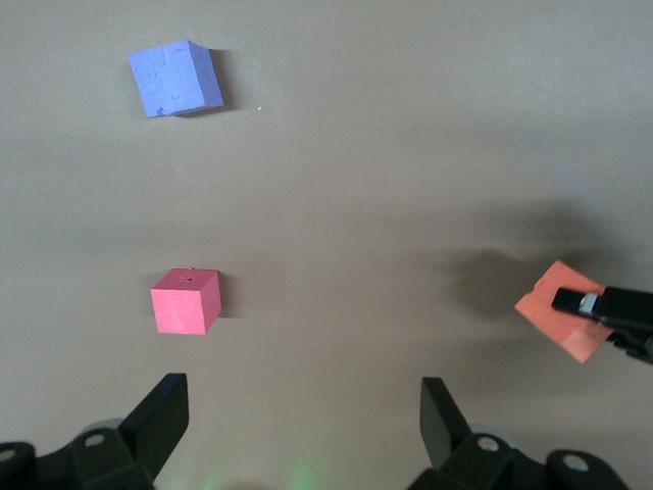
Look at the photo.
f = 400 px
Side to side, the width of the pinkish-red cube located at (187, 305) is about 7.9 cm.
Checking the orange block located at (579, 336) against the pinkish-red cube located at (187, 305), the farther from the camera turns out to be the pinkish-red cube.
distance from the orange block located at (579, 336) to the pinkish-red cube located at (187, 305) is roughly 40.4 cm
